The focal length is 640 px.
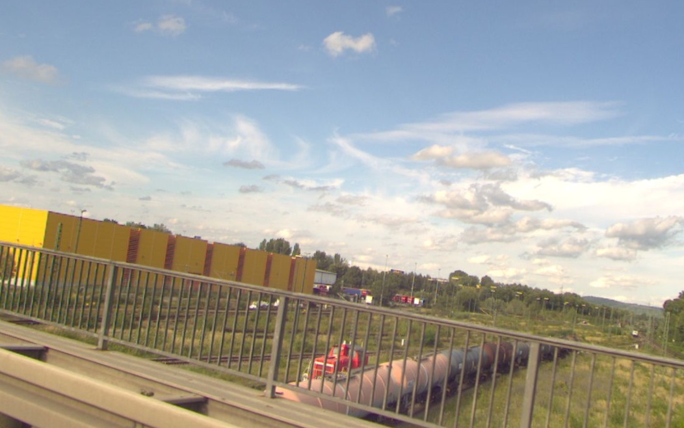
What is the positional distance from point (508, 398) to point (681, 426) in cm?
1576

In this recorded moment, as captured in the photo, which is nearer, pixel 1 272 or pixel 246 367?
pixel 1 272

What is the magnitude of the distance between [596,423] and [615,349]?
171 feet

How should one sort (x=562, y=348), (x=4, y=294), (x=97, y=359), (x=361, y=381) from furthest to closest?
(x=97, y=359)
(x=361, y=381)
(x=4, y=294)
(x=562, y=348)

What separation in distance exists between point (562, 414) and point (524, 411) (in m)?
3.63

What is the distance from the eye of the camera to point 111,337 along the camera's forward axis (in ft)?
24.2

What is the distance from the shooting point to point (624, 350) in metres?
4.42

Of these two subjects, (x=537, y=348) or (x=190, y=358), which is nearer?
(x=537, y=348)

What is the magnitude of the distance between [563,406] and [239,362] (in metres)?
32.4

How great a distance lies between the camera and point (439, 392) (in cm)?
5711

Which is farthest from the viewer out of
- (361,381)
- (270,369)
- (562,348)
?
(270,369)

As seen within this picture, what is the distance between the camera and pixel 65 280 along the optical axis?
25.9ft

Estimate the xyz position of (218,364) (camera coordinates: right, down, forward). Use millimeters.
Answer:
(-11732, 13916, 61199)

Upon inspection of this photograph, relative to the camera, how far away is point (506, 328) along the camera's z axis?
4.88m

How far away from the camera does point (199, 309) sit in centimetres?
672

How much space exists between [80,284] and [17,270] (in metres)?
1.12

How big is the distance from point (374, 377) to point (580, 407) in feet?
107

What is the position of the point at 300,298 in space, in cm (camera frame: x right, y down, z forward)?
(-39, 77, 604)

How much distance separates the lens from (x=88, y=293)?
772 cm

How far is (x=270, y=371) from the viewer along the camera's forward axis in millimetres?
60090

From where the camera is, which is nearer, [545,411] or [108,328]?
[108,328]

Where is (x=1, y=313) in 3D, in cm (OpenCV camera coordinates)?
(-436, 124, 841)

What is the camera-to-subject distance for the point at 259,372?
58150mm
